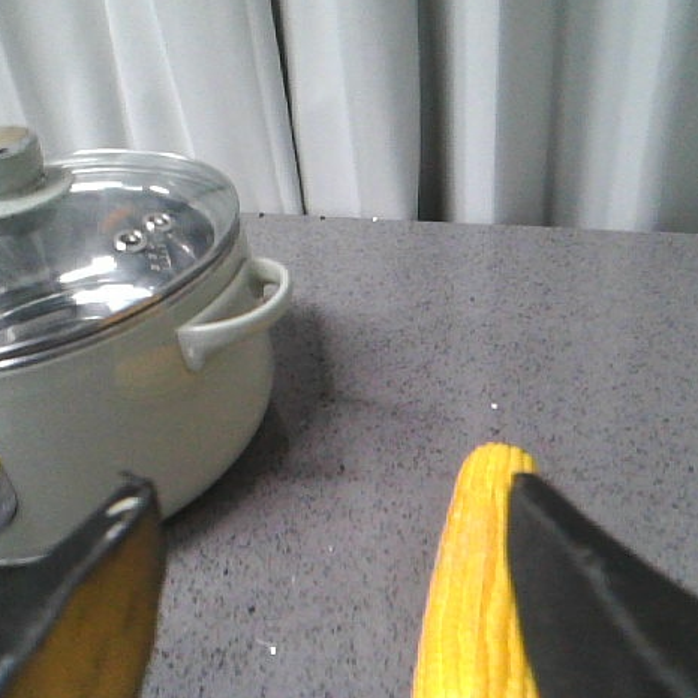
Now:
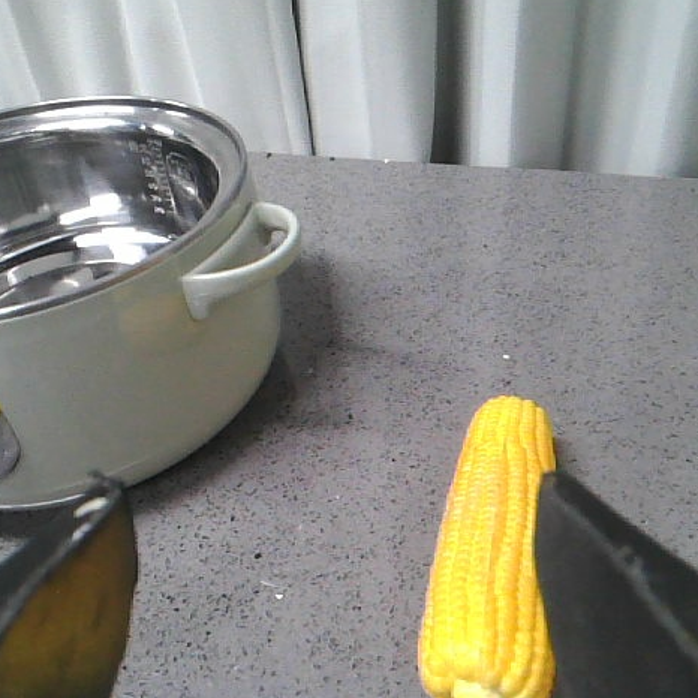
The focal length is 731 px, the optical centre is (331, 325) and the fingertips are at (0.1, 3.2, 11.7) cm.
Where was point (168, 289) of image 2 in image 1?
[164, 341]
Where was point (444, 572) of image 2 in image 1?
[435, 620]
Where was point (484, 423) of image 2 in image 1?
[473, 469]
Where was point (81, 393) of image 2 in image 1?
[78, 444]
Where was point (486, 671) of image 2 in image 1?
out of view
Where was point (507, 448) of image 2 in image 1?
[495, 494]
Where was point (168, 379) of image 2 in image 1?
[163, 430]
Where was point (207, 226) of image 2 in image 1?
[198, 274]
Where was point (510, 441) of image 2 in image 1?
[498, 487]
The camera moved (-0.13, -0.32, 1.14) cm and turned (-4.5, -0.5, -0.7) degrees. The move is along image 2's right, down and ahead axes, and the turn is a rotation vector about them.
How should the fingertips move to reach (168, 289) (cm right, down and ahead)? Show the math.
In image 1: (164, 341)
Lens distortion: small
Corrected for the turn = (164, 341) rotated by (4.5, 0.5, 0.7) degrees = (171, 282)
Shift in y = 282 - 289 = -7 px, too small to triangulate
Estimated depth ~ 32.5 cm
Right of the camera = (x - centre x) * depth / focal length = (168 - 331) * 32.5 / 731 = -7.2 cm
Down from the camera = (y - centre y) * depth / focal length = (289 - 325) * 32.5 / 731 = -1.6 cm
From the fingertips = (right, down, depth) - fingertips = (-7.2, -1.6, 32.5) - (0.1, 3.2, 11.7) = (-7.3, -4.8, 20.8) cm
Between the fingers? no
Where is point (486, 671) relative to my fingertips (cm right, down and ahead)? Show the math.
In image 1: out of view, so can't triangulate
Estimated depth ~ 25.7 cm
Right of the camera ~ 5.4 cm
Down from the camera ~ 12.0 cm
From the fingertips = (right, down, depth) - fingertips = (5.4, 12.0, 25.7) - (0.1, 3.2, 11.7) = (5.3, 8.8, 14.0) cm
Between the fingers? no
